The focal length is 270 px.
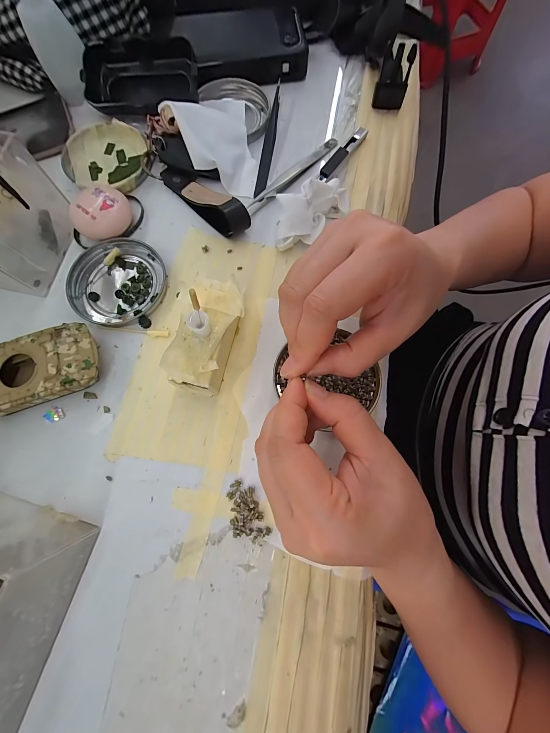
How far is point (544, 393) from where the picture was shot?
173 millimetres

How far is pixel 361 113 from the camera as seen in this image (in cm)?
27.3

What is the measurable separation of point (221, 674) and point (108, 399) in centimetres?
19.7

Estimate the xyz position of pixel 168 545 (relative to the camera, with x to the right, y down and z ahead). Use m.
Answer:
(-0.073, 0.124, 0.189)

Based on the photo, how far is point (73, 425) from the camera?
0.681 ft

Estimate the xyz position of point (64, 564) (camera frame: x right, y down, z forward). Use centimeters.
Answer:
(-13.2, 12.4, 17.1)

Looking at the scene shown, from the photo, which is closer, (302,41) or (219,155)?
(219,155)

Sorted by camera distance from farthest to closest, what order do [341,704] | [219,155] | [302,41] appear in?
1. [302,41]
2. [219,155]
3. [341,704]

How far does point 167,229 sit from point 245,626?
31.4 cm

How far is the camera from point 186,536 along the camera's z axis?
0.190 metres

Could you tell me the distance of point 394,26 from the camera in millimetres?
294

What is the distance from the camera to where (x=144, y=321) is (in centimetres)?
22.4

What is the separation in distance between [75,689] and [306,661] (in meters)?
0.145

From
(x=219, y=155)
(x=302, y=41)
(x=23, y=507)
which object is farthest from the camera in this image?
(x=302, y=41)

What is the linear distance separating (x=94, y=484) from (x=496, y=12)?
2.426m

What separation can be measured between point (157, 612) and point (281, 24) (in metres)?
0.525

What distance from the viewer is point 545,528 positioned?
0.501 feet

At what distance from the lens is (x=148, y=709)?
16.6 centimetres

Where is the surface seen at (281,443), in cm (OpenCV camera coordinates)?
(0.3, 3.5, 12.5)

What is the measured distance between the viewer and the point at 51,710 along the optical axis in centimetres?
16.7

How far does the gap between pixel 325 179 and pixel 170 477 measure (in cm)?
29.0

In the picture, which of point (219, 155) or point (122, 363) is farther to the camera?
point (219, 155)

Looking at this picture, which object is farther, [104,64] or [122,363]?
[104,64]
